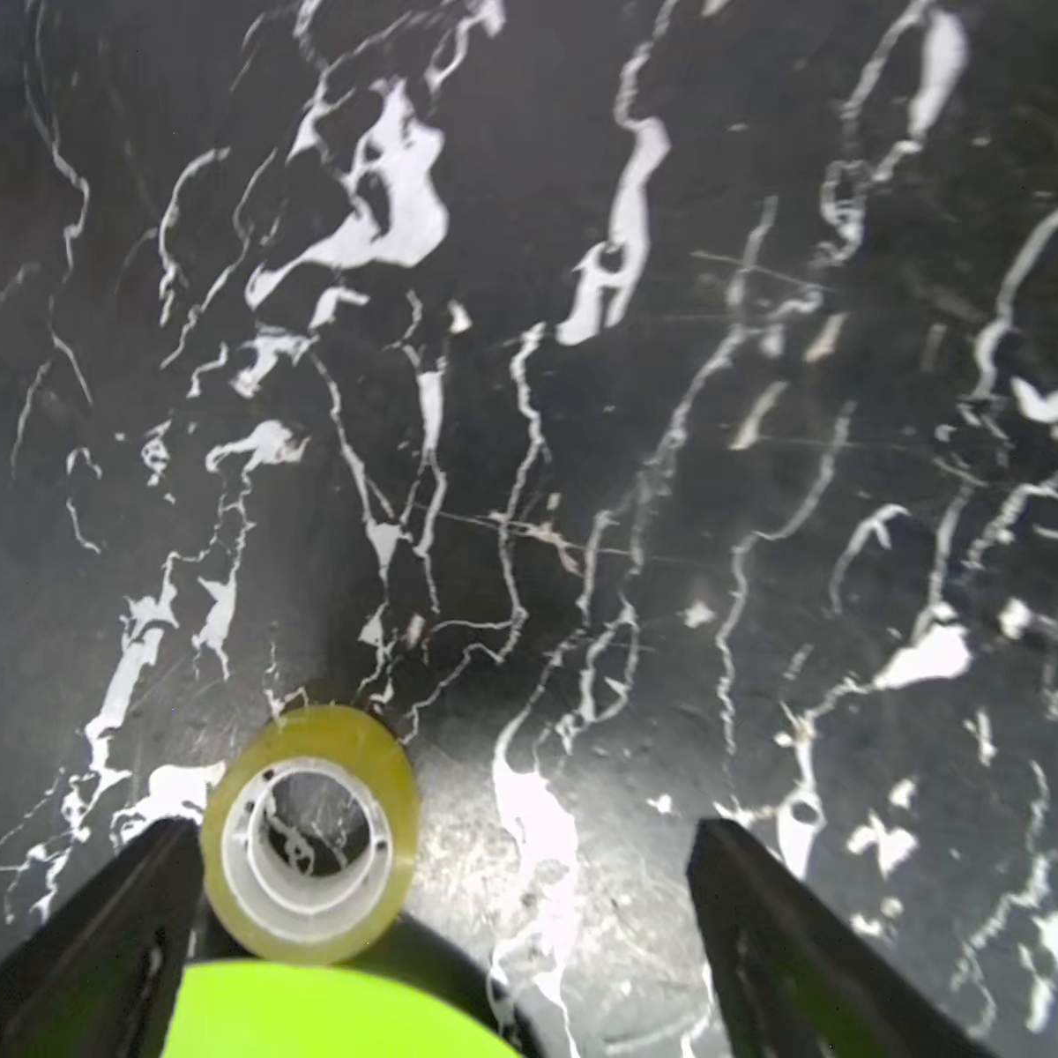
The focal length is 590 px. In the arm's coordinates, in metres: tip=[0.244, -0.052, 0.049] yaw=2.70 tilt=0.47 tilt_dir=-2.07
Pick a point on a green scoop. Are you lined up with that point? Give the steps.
Green scoop: pixel (335, 1012)
Where the gripper would land: (445, 746)
Error right in the picture ~ -0.024 m
Error up in the picture ~ -0.052 m
Picture right, in the arm's axes = (cos(yaw), sin(yaw)) = (cos(2.70), sin(2.70)) = (-0.904, 0.427)
Picture up, in the arm's axes = (-sin(yaw), cos(yaw)) = (-0.427, -0.904)
Move = error right * picture right + error up * picture up = -0.024 * (-0.904, 0.427) + (-0.052) * (-0.427, -0.904) = (0.044, 0.037) m
Goal = tip + move = (0.244, -0.052) + (0.044, 0.037) = (0.288, -0.015) m
Length of the move = sqrt(0.044**2 + 0.037**2) = 0.057 m
Lined up (within 0.02 m)? 0.057 >= 0.02, so no
